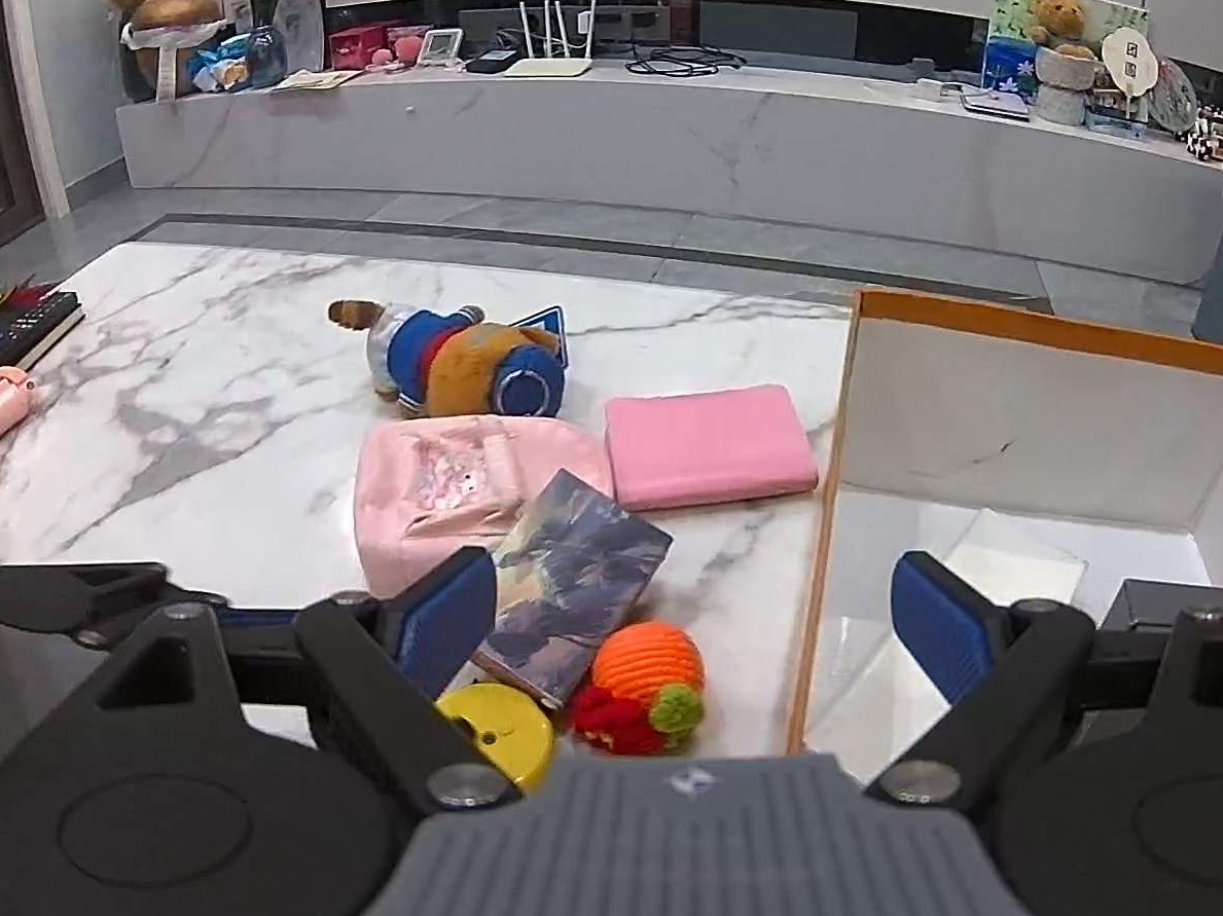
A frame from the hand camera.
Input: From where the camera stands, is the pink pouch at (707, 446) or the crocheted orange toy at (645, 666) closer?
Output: the crocheted orange toy
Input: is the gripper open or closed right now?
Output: The gripper is open, with its two blue-padded fingers spread well apart.
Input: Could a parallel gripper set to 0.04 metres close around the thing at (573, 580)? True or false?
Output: false
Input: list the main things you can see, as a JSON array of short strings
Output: ["plush toy in blue clothes", "light pink bag-like item", "pink rectangular item", "book or notebook with a painted-style cover", "orange knitted toy", "round yellow object", "open box with orange rim", "white router", "black cables", "marble-pattern table"]
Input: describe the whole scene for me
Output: A gripper is held over a white marble-pattern table with a plush toy, two pink items, a book-like item with a painted cover, an orange knitted toy and a round yellow object. An open box with an orange rim is on the right. Behind the table, a long low cabinet holds a white router, cables, plush toys and assorted small items.
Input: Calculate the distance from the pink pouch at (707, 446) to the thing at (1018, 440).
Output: 0.157 metres
